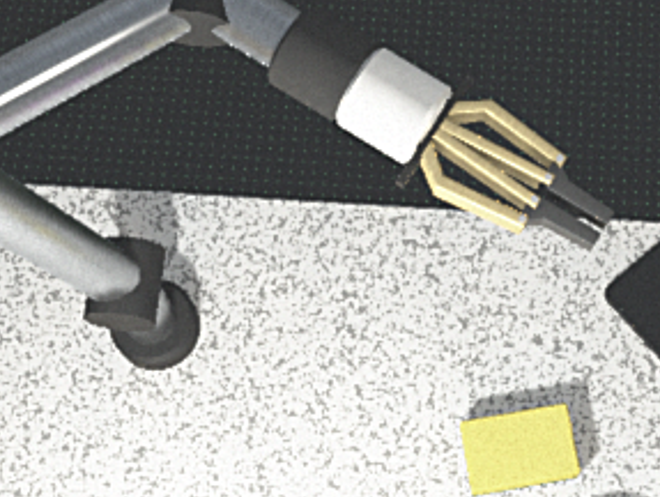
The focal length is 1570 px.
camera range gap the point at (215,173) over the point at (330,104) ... 123 centimeters.
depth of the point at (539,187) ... 99 centimeters.
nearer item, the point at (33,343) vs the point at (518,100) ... The point at (33,343).
